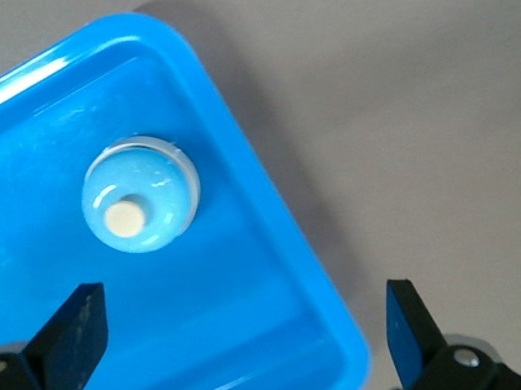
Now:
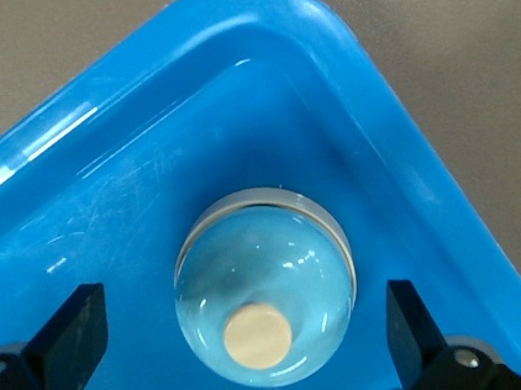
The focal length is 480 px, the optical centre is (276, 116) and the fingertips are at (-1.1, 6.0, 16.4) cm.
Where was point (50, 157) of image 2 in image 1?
[11, 103]
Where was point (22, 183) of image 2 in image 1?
out of view
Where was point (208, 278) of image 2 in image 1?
[102, 186]
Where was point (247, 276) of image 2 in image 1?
[125, 187]
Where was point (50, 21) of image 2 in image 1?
[15, 15]
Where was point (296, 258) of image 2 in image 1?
[157, 180]
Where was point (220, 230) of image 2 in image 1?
[114, 159]
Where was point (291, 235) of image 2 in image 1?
[157, 166]
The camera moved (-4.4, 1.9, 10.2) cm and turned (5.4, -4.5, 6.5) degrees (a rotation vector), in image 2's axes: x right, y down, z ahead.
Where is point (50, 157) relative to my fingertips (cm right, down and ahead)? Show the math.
In image 1: (11, 103)
Lens distortion: small, but the parallax is too slight for a reliable depth
Depth ≈ 14.5 cm
Right of the camera = (x - centre x) × depth / focal length = (50 - 276) × 14.5 / 480 = -6.8 cm
Down from the camera = (y - centre y) × depth / focal length = (157 - 116) × 14.5 / 480 = 1.2 cm
Offset = (right, down, depth) - fingertips = (-6.8, 1.2, 14.5) - (-1.1, 6.0, 16.4) = (-5.7, -4.8, -1.9) cm
Would closing now pinch that exact spot? no
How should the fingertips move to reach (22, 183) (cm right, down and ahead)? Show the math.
In image 1: out of view, so can't triangulate
Depth ≈ 14.9 cm
Right of the camera = (x - centre x) × depth / focal length = (22 - 276) × 14.9 / 480 = -7.9 cm
Down from the camera = (y - centre y) × depth / focal length = (183 - 116) × 14.9 / 480 = 2.1 cm
Offset = (right, down, depth) - fingertips = (-7.9, 2.1, 14.9) - (-1.1, 6.0, 16.4) = (-6.8, -3.9, -1.5) cm
Would closing now pinch that exact spot? no
